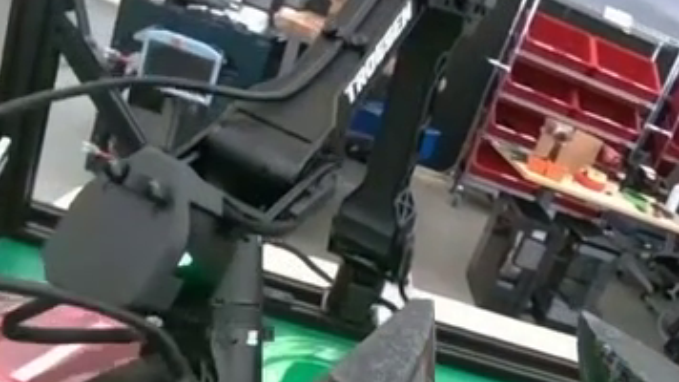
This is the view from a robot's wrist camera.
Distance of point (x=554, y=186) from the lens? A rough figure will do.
269 centimeters
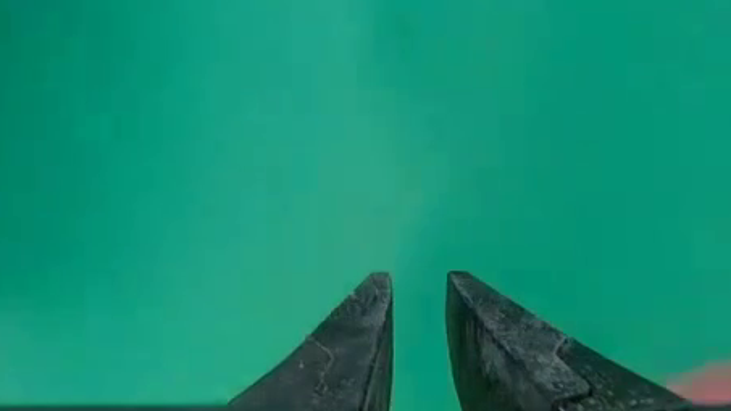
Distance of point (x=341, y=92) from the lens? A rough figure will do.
25 centimeters
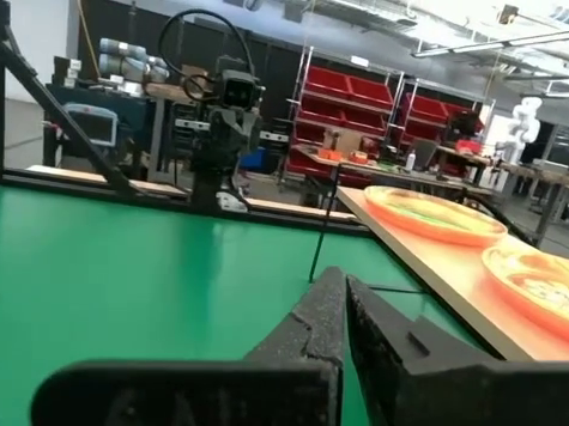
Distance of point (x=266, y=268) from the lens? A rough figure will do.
56 centimeters
